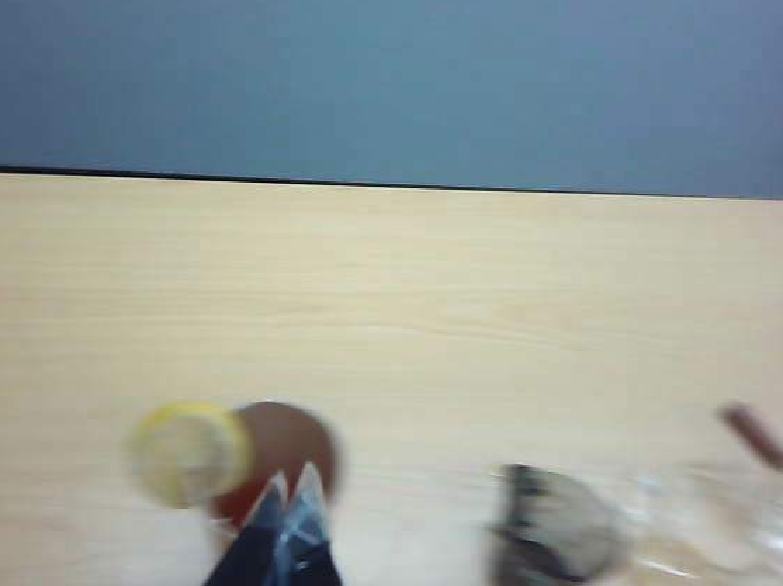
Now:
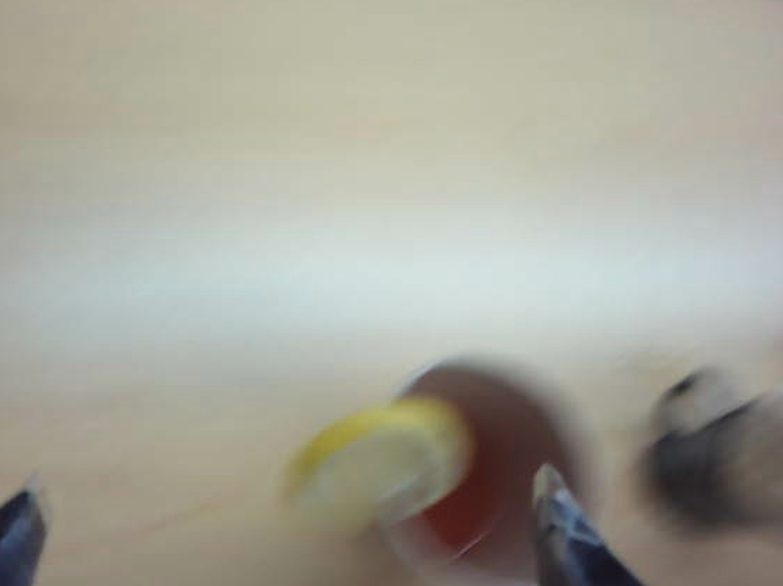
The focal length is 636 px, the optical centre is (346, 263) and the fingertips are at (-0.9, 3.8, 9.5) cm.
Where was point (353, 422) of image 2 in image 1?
[168, 407]
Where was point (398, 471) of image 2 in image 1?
[196, 449]
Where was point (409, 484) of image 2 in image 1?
[203, 461]
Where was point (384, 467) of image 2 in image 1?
[187, 444]
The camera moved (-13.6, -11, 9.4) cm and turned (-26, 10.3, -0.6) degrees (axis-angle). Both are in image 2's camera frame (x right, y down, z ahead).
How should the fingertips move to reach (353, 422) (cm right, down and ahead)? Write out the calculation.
Match in image 1: (168, 407)
Lens distortion: small
Without the rotation = (168, 407) rotated by (26, -10.3, 0.6) degrees = (34, 110)
Parallax in x = 34 - 353 = -319 px
Pixels from centre = 34 - 346 = -312 px
Depth = (focal length · move right - pixels from centre · move ahead) / parallax = (636 · (-13.6) - (-312) · 9.4) / (-319) = (-8649.6 - (-2932.8)) / (-319) = -5716.8 / (-319) = 17.9 cm
Right of the camera = (x - centre x) · depth / focal length = (353 - 346) · 17.9 / 636 = 0.2 cm
Down from the camera = (y - centre y) · depth / focal length = (422 - 263) · 17.9 / 636 = 4.5 cm
Offset = (right, down, depth) - fingertips = (0.2, 4.5, 17.9) - (-0.9, 3.8, 9.5) = (1.1, 0.7, 8.4) cm
Is that point where the fingertips would close? no
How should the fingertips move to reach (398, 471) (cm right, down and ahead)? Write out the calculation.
Match in image 1: (196, 449)
Lens distortion: small
Without the rotation = (196, 449) rotated by (26, -10.3, 0.6) degrees = (72, 153)
Parallax in x = 72 - 398 = -326 px
Pixels from centre = 72 - 346 = -274 px
Depth = (focal length · move right - pixels from centre · move ahead) / parallax = (636 · (-13.6) - (-274) · 9.4) / (-326) = (-8649.6 - (-2575.6)) / (-326) = -6074 / (-326) = 18.6 cm
Right of the camera = (x - centre x) · depth / focal length = (398 - 346) · 18.6 / 636 = 1.5 cm
Down from the camera = (y - centre y) · depth / focal length = (471 - 263) · 18.6 / 636 = 6.1 cm
Offset = (right, down, depth) - fingertips = (1.5, 6.1, 18.6) - (-0.9, 3.8, 9.5) = (2.4, 2.3, 9.1) cm
Is that point where the fingertips would close? no
